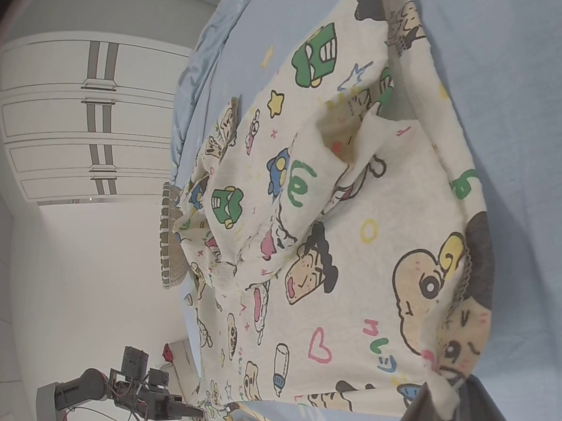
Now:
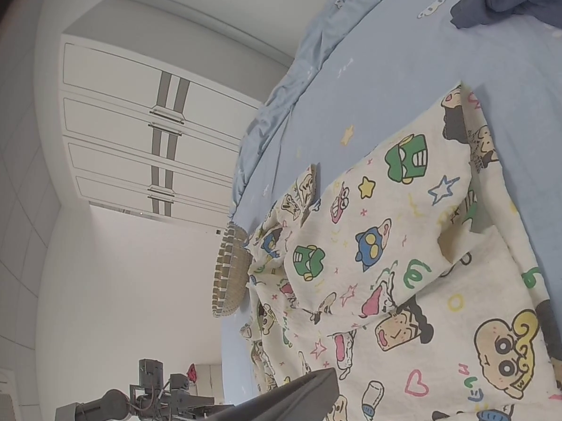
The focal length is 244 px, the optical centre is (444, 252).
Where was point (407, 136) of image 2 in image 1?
[316, 30]
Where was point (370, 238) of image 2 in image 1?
[281, 163]
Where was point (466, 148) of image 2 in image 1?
[383, 25]
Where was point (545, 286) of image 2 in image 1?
[482, 193]
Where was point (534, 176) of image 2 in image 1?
[472, 48]
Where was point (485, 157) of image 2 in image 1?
[409, 35]
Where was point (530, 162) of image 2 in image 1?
[466, 33]
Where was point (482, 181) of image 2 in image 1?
[404, 65]
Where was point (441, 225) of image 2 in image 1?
[334, 114]
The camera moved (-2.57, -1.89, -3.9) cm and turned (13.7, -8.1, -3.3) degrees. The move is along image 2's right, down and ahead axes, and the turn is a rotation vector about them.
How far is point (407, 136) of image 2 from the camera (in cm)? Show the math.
Same point in image 1: (316, 30)
Lens distortion: too large to triangulate
Depth ≈ 19.7 cm
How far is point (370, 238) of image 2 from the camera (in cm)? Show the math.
Same point in image 1: (281, 163)
Lens distortion: too large to triangulate
Depth ≈ 22.3 cm
